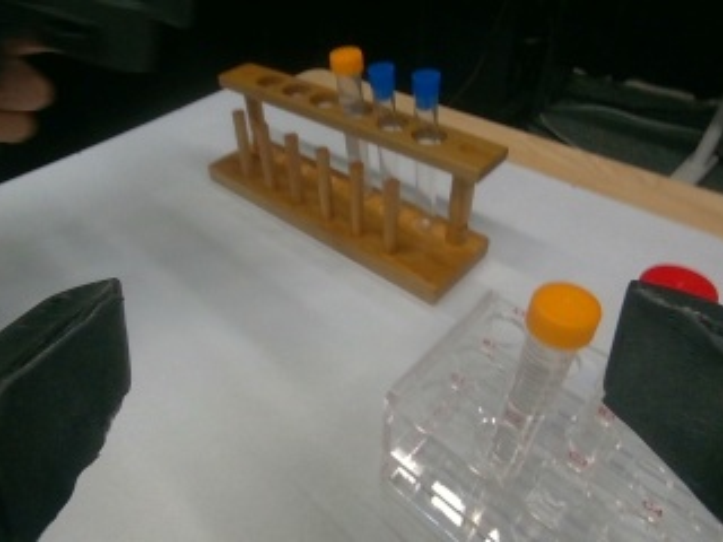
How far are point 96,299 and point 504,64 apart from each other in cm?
163.8

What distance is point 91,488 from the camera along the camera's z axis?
23.0cm

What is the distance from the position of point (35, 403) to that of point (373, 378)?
235 mm

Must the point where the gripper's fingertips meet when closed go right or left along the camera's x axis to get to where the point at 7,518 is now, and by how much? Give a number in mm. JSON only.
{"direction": "left", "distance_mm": 40}

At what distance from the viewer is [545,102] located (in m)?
1.651

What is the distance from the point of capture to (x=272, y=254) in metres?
0.362

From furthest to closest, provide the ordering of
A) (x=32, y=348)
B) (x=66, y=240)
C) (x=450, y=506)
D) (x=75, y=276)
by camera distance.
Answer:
(x=66, y=240) > (x=75, y=276) > (x=450, y=506) > (x=32, y=348)

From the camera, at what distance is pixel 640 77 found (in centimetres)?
197.2

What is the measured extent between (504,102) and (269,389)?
157.1 centimetres

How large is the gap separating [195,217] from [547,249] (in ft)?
0.897

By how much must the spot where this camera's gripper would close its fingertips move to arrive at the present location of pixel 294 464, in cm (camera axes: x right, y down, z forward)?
(-3.2, 9.1, 13.2)

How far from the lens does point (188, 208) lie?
0.404 meters

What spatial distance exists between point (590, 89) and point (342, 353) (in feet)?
6.926

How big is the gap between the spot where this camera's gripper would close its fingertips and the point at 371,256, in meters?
0.227

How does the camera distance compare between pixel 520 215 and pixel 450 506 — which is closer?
pixel 450 506

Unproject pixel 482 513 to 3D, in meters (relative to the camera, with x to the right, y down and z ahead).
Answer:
(0.052, 0.106, 0.220)

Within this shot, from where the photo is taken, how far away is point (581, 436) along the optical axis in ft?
0.603

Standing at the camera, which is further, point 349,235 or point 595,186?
point 595,186

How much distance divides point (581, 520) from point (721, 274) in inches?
10.31

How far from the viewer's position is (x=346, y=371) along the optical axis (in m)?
0.287

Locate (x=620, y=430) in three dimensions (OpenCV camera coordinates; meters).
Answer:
(0.093, 0.058, 0.186)

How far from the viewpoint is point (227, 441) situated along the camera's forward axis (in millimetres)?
252

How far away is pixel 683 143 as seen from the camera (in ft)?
5.604

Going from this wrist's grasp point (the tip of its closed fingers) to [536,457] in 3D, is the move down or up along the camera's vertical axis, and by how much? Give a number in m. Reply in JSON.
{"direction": "down", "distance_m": 0.059}

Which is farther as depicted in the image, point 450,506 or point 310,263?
point 310,263

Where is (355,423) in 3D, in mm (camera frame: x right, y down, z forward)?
(-4, 81, 262)

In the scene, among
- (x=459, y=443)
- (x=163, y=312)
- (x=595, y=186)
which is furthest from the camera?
(x=595, y=186)
